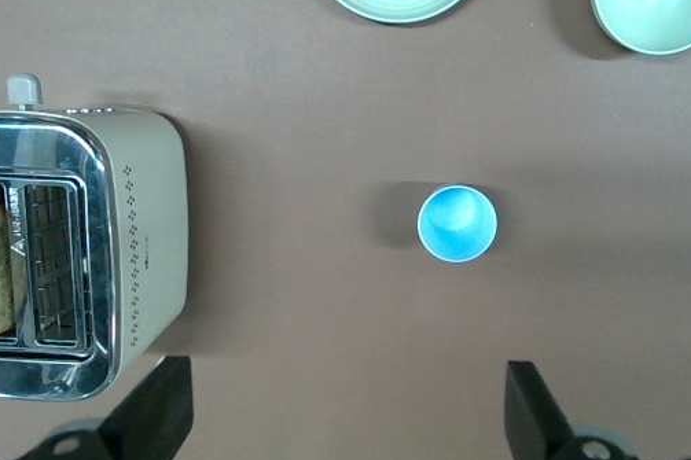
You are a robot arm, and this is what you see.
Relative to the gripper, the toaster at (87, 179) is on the left.
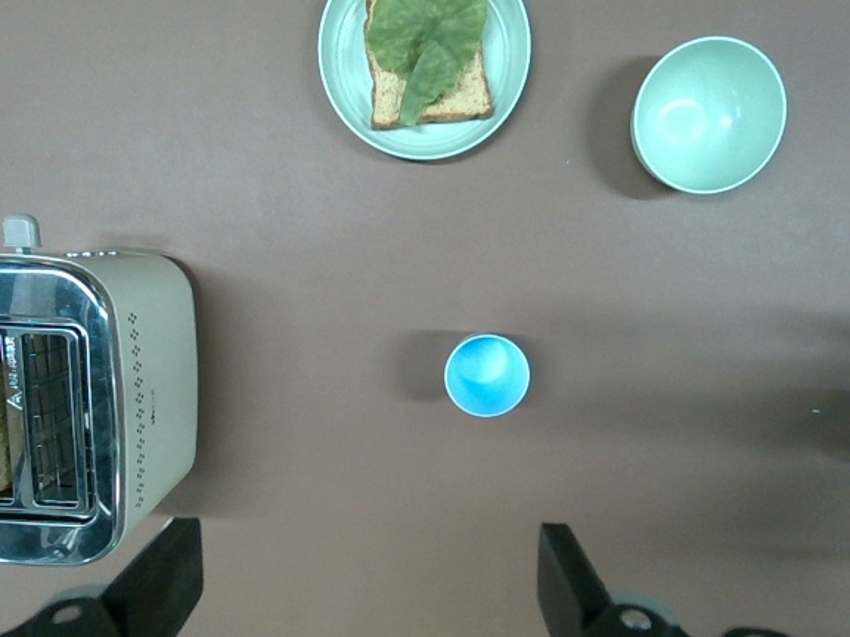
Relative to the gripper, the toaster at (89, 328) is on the left.
